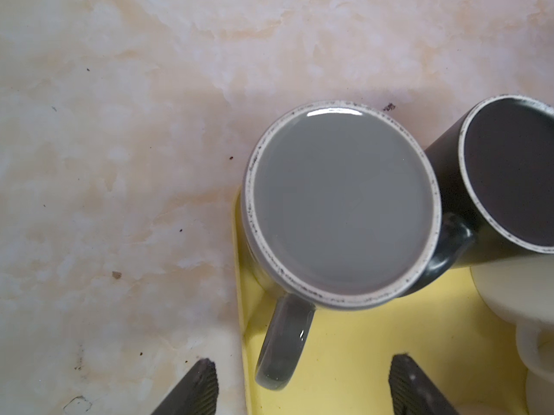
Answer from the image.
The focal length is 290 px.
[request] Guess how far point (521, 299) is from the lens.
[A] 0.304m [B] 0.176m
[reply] B
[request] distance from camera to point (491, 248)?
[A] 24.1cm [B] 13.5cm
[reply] B
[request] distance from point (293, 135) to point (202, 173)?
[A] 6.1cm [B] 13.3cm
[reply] B
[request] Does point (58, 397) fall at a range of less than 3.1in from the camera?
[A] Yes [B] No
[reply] B
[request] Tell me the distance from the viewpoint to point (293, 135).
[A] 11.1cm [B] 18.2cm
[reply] A
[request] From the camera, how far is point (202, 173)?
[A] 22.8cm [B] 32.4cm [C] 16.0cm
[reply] A
